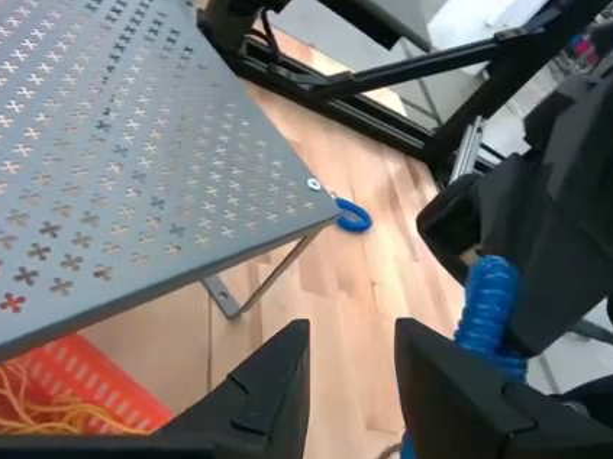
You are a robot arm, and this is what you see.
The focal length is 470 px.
(1) Please say if the orange bin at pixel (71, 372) is on the left or right of the tool. Tell me briefly.
Solution: Hmm, left.
(2) How far to go forward till I'm level with the orange bin? Roughly is fine. Tell me briefly.
Solution: Approx. 4 inches.
